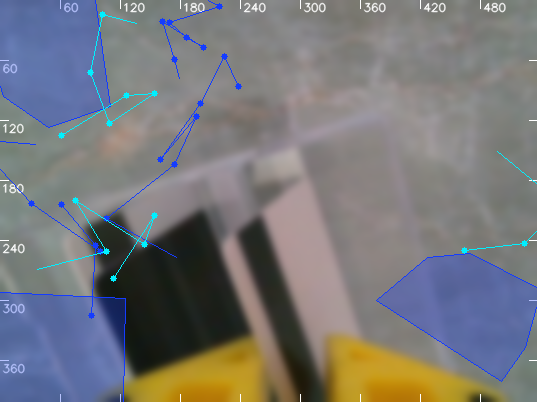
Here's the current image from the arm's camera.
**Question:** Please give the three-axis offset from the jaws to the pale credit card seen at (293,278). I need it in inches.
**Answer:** 0.0 left, 0.8 up, 0.1 forward

